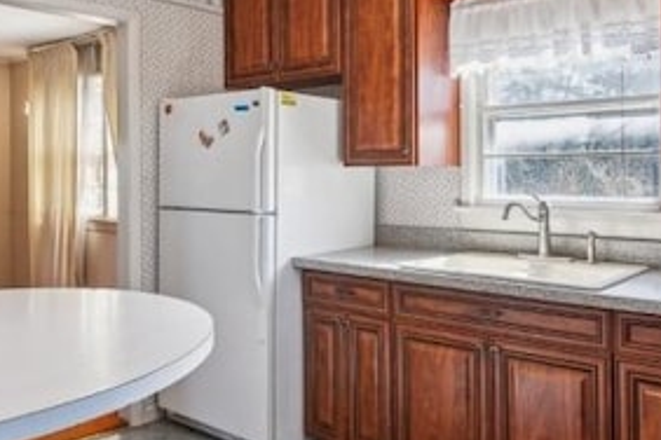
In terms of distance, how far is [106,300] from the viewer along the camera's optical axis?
70.4 inches

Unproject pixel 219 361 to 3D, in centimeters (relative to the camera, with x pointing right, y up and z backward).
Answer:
(-51, -67, -334)

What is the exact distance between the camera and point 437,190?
11.0ft

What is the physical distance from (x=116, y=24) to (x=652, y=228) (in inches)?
106

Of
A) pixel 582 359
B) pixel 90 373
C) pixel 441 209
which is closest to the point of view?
pixel 90 373

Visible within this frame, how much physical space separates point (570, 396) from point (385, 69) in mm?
1623

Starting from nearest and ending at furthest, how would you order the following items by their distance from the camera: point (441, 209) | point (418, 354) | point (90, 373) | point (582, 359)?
point (90, 373), point (582, 359), point (418, 354), point (441, 209)

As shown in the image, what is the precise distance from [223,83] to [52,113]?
88.0 inches

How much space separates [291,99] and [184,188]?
75 cm

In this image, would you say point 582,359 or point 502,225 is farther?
point 502,225

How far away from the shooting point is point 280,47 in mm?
3607

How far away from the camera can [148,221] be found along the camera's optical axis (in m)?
3.70

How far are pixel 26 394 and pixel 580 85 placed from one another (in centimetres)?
252

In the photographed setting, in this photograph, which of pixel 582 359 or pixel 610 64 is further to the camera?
pixel 610 64

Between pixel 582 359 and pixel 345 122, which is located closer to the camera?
pixel 582 359

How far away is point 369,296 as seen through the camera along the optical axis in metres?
2.93

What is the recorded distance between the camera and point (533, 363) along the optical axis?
2366 mm

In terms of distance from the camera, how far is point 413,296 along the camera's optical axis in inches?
108

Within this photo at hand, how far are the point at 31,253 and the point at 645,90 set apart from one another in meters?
4.81

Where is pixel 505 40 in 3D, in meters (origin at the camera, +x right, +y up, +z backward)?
(0.74, 0.74, -2.90)

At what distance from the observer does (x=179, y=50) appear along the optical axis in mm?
3813

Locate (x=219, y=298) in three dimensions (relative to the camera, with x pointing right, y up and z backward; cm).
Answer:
(-50, -37, -332)

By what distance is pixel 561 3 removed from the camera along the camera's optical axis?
2.73 metres
